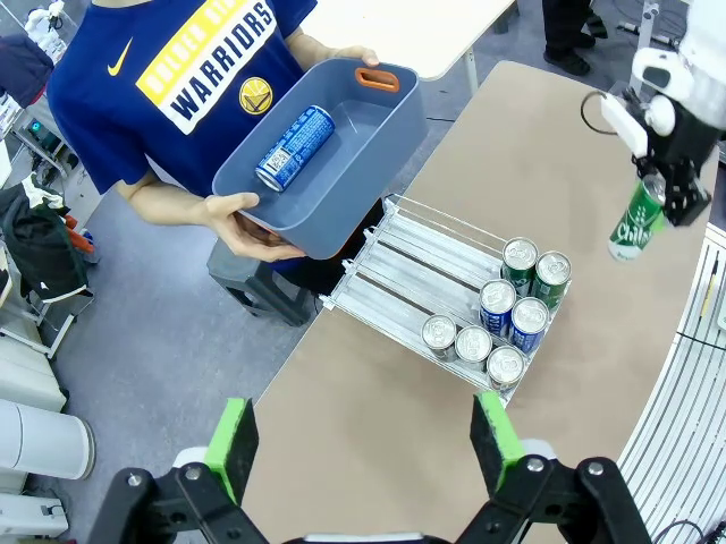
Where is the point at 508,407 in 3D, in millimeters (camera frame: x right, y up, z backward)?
(232, -215, -609)

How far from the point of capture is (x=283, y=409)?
722mm

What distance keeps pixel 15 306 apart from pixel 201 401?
184.6 cm

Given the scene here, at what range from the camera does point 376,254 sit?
782 millimetres

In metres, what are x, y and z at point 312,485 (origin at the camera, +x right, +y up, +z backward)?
(-0.092, -0.371, -0.649)

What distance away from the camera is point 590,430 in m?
0.553

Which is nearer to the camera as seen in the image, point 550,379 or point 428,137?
point 550,379

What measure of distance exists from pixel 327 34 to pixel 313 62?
0.600 m

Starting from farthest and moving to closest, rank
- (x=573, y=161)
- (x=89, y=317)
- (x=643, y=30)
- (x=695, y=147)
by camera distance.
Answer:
(x=89, y=317)
(x=643, y=30)
(x=573, y=161)
(x=695, y=147)

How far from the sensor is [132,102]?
0.502 metres

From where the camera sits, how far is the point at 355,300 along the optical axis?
0.758 meters

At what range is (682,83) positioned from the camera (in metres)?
0.283

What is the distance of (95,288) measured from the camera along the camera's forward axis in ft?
7.628

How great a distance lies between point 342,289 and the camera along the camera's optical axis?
77.6 cm

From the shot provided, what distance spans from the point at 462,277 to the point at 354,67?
40.1cm

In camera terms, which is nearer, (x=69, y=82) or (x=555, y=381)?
(x=69, y=82)

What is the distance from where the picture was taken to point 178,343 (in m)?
1.940

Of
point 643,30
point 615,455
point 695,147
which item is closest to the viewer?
point 695,147

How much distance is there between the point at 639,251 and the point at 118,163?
0.795 metres

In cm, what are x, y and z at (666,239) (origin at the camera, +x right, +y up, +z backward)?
(56.6, 6.5, -62.0)

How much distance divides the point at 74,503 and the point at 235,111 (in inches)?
98.38

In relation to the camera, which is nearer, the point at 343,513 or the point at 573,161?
the point at 343,513

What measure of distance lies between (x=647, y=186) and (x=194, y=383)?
1.940 m
